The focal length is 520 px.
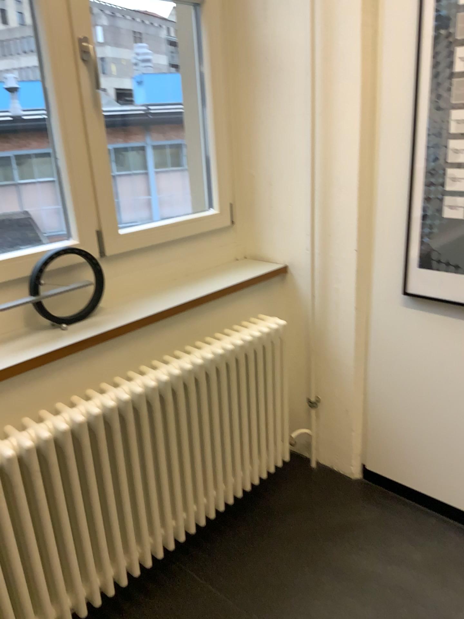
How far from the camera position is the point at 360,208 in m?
1.76

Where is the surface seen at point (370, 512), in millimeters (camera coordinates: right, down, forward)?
(521, 787, 1939)

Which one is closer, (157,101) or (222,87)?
(222,87)

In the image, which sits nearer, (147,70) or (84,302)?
(84,302)

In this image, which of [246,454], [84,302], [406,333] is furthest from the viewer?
[246,454]

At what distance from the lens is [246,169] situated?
203 cm

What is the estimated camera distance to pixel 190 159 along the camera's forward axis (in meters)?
2.16

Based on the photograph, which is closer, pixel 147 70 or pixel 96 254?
pixel 96 254

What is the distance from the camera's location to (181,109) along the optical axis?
83.3 inches

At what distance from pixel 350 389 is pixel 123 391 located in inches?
38.1

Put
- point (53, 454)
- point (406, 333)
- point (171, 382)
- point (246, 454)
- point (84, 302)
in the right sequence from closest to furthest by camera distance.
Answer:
point (53, 454) < point (171, 382) < point (84, 302) < point (406, 333) < point (246, 454)

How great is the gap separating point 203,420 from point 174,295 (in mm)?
428

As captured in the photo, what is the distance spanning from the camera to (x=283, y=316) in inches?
81.7

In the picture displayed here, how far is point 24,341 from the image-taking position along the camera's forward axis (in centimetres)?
144

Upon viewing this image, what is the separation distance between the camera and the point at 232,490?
6.33 ft

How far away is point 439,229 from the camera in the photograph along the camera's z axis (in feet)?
5.14

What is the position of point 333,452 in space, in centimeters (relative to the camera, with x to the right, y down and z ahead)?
(43, 63, 216)

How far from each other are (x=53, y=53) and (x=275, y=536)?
1.73 meters

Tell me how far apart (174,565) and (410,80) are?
5.66ft

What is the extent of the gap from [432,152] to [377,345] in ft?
2.31

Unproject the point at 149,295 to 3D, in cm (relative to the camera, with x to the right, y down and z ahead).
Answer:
(-29, -3, 182)

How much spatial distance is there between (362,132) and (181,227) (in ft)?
2.36

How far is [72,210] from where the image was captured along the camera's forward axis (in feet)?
5.19
